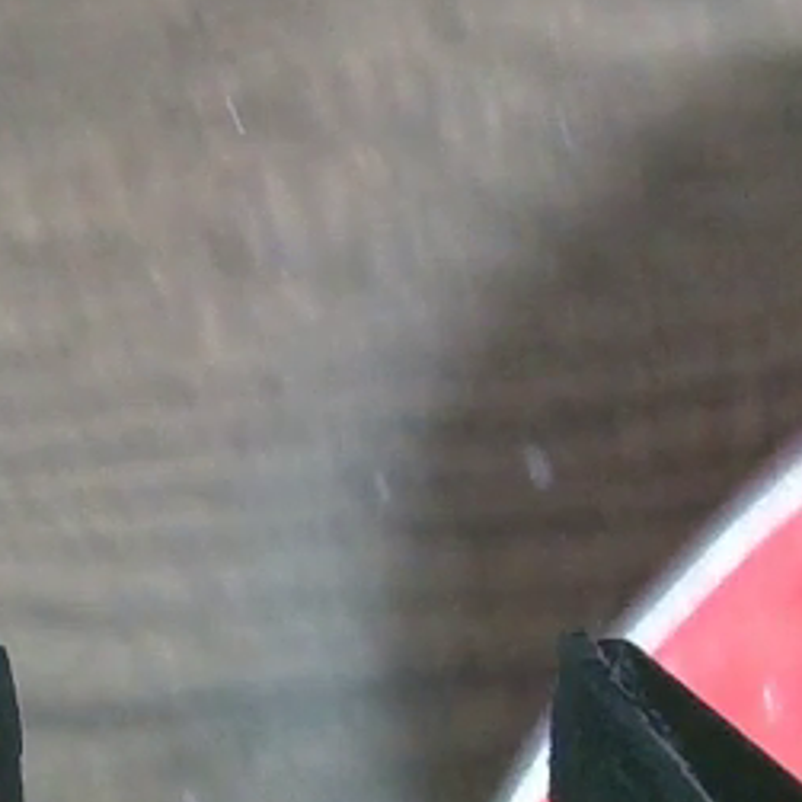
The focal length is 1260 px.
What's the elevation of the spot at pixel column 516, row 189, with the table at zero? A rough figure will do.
0 mm
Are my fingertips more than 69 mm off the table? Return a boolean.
true
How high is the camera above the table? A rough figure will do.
192 mm
